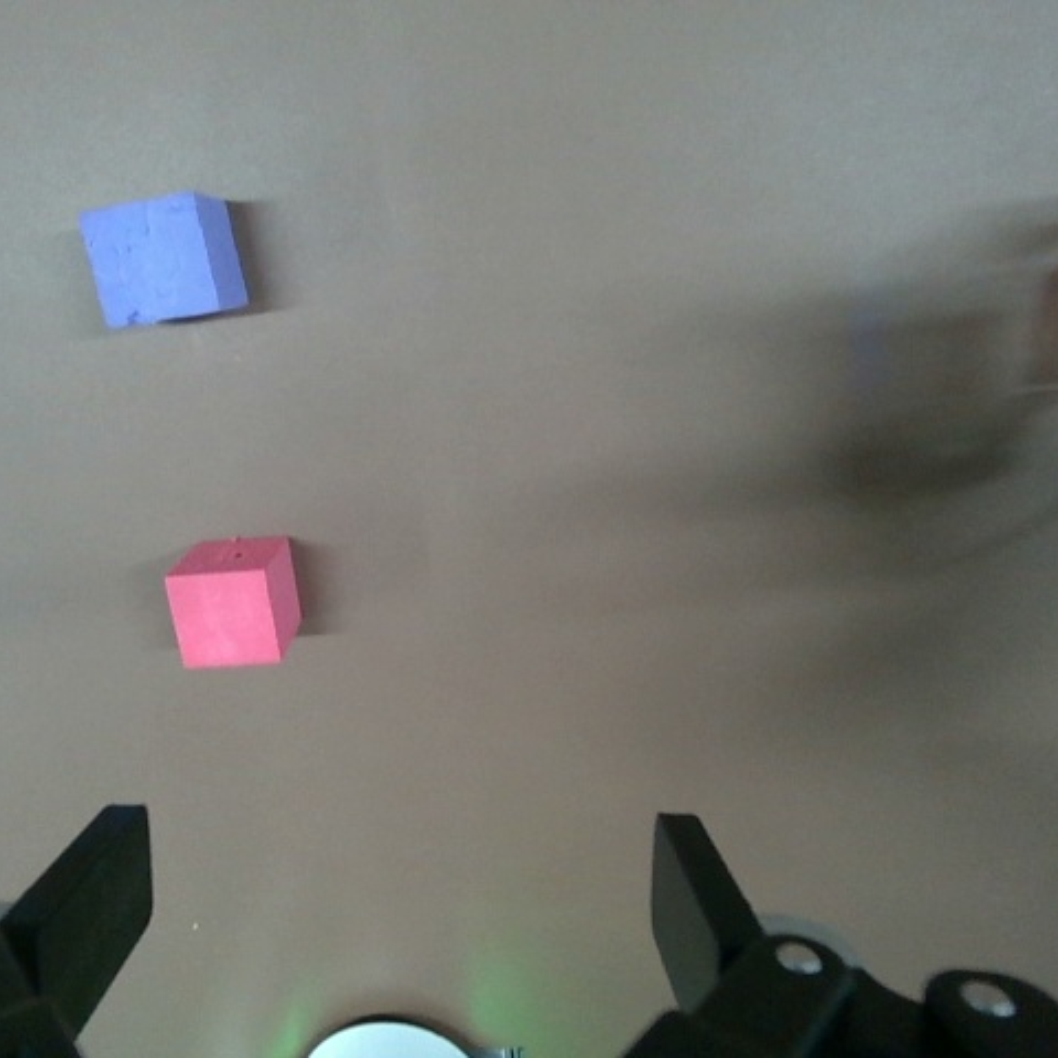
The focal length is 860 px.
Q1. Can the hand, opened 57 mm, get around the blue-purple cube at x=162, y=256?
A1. no

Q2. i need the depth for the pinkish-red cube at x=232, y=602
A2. 496 mm

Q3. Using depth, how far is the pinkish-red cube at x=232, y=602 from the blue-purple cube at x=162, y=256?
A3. 193 mm

